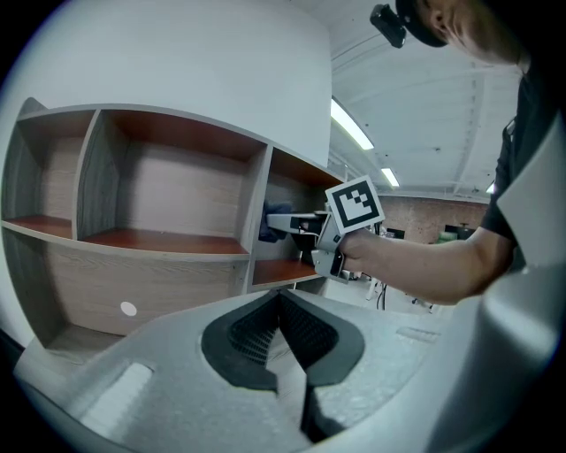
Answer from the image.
Prompt: What's the z-distance of the cloth at (266, 235) from the camera? Report lengths in inches. Use a full sentence.
Response: From the viewpoint of this photo, the cloth at (266, 235) is 10.1 in away.

Prompt: What's the range from the camera to the spot at (377, 135)? Report lengths in inches. Use a full sentence.
Response: The spot at (377, 135) has a depth from the camera of 76.3 in.

Prompt: What's the depth to the spot at (386, 123)? Report lengths in inches. Use a full sentence.
Response: From where the picture was taken, the spot at (386, 123) is about 60.9 in away.

Prompt: Estimate the camera's range to the spot at (368, 165). Report lengths in inches. Use a full sentence.
Response: The distance between the lens and the spot at (368, 165) is 123.3 in.

Prompt: Quick one: depth of the spot at (291, 202)? Report lengths in inches. Use a full sentence.
Response: From the lens, the spot at (291, 202) is about 17.3 in away.

